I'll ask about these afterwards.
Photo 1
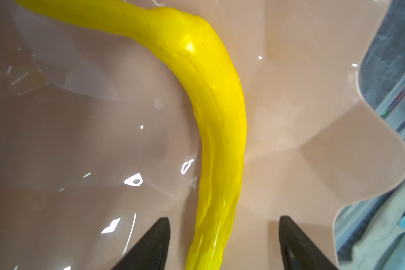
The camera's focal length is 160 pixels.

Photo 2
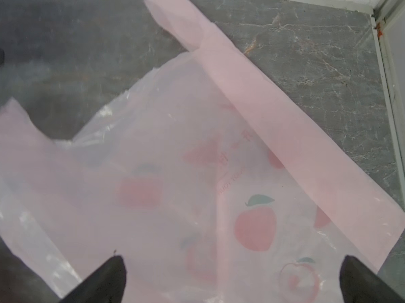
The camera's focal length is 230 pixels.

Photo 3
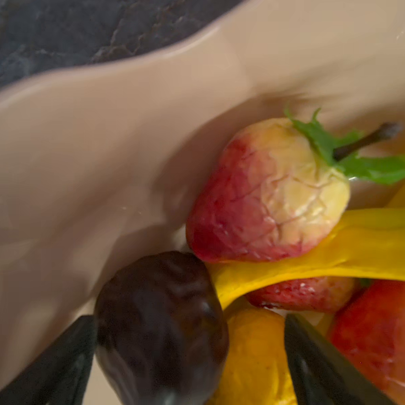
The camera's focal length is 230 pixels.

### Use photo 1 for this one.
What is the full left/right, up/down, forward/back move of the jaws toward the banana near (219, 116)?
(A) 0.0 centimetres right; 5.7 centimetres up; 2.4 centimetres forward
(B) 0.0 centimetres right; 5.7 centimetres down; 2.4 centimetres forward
(A)

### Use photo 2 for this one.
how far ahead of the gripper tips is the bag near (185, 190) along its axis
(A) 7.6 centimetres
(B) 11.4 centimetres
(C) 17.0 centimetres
(C)

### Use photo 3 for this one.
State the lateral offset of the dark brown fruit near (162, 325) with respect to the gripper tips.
0.8 centimetres left.

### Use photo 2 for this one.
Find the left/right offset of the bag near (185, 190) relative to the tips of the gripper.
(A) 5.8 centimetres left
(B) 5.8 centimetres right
(A)

